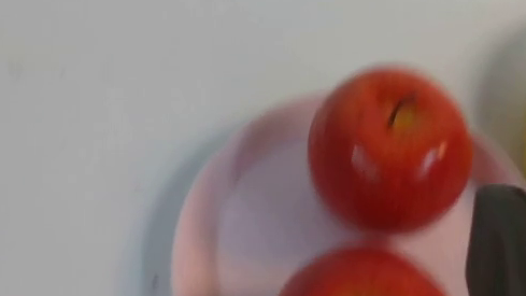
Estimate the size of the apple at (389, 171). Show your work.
Physical span ≈ 7.7 cm
Edge pixels: (389, 67), (389, 230)
Span in the image = 230 − 67 = 163 px
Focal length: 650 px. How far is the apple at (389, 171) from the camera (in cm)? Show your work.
Distance from the camera = focal length × physical span ÷ span in the image = 650 × 7.7 ÷ 163 = 30.7 cm
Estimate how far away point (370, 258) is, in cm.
25.7
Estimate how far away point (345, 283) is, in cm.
24.8
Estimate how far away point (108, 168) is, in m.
0.373
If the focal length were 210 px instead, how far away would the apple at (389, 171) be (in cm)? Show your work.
Distance from the camera = focal length × physical span ÷ span in the image = 210 × 7.7 ÷ 163 = 9.9 cm
